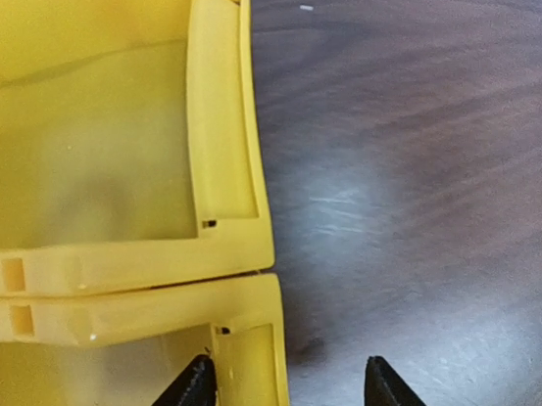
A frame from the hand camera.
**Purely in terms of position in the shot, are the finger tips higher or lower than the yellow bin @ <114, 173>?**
lower

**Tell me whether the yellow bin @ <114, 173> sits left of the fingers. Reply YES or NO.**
YES

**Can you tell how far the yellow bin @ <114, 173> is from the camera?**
13.3 cm

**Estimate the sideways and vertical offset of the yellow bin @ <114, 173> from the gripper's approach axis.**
left 7.9 cm, up 4.3 cm

